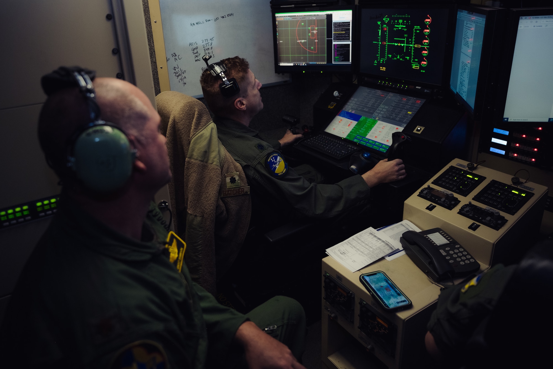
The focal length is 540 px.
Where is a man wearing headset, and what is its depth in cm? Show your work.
Location: (269, 158)
Endpoints: (199, 81), (349, 209)
Size in the image = √((349 − 199)² + (209 − 81)²) = 197 px
True size ≈ 68.6 cm
Depth = focal length × true size / size in the image = 540 × 68.6 / 197 = 188.0 cm
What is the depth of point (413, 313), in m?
1.460
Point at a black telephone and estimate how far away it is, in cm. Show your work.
Location: (438, 254)
Endpoints: (400, 237), (475, 271)
Size in the image = √((475 − 400)² + (271 − 237)²) = 82 px
True size ≈ 24.0 cm
Depth = focal length × true size / size in the image = 540 × 24.0 / 82 = 158.0 cm
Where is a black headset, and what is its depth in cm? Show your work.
Location: (99, 147)
Endpoints: (80, 69), (110, 191)
Size in the image = √((110 − 80)² + (191 − 69)²) = 126 px
True size ≈ 25.1 cm
Depth = focal length × true size / size in the image = 540 × 25.1 / 126 = 107.6 cm
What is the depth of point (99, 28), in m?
1.511
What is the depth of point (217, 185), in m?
1.708
